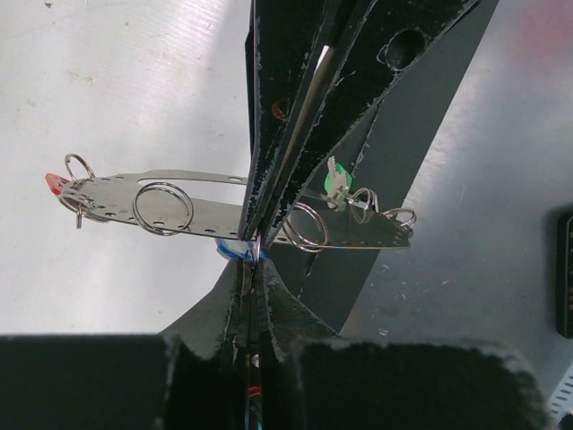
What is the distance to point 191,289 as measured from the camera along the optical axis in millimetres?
382

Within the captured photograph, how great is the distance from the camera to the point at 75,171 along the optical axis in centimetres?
32.8

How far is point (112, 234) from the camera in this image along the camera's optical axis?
0.350 meters

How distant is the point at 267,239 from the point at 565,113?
431 millimetres

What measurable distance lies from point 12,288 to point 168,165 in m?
0.188

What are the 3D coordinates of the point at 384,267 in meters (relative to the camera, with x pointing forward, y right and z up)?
(0.425, 0.104, -0.057)

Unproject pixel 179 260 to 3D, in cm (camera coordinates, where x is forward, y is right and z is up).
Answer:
(37.1, -10.4, -4.4)

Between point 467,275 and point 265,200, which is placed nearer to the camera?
point 265,200

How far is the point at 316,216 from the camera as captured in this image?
159mm

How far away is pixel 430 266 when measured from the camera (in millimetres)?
437

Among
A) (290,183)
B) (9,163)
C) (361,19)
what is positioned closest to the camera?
(361,19)

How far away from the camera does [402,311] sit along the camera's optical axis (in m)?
0.446

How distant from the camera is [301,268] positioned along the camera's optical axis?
40.2cm

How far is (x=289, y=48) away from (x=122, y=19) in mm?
280

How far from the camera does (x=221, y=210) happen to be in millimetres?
152

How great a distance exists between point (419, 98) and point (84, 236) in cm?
34.0

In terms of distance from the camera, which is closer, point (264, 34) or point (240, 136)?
point (264, 34)

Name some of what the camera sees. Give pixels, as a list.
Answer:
- keyring (116, 202)
